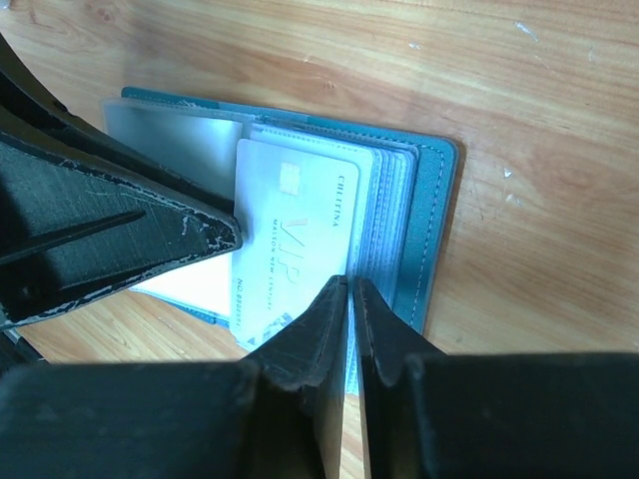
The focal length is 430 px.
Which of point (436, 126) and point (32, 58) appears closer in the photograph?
point (436, 126)

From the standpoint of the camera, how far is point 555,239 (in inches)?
4.71

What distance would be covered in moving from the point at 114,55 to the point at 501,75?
0.20 m

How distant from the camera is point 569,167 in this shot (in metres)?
0.11

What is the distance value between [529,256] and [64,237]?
6.03 inches

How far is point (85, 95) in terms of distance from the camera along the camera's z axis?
0.25 meters

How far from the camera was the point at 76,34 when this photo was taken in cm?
24.1

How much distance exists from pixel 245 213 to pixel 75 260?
6.2 cm

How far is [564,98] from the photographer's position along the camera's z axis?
0.363ft

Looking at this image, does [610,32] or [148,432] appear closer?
[148,432]

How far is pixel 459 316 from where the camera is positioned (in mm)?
143

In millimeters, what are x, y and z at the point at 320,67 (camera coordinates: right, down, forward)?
(1, -62, 155)

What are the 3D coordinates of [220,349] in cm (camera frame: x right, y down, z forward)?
(-5.1, 5.7, 22.6)

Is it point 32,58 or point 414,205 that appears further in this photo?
point 32,58

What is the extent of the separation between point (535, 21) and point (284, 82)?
91 mm

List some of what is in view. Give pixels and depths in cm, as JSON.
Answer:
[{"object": "white credit card", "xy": [297, 230], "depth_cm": 15.7}]

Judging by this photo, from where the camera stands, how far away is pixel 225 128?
165mm

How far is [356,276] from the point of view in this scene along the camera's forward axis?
0.14 m
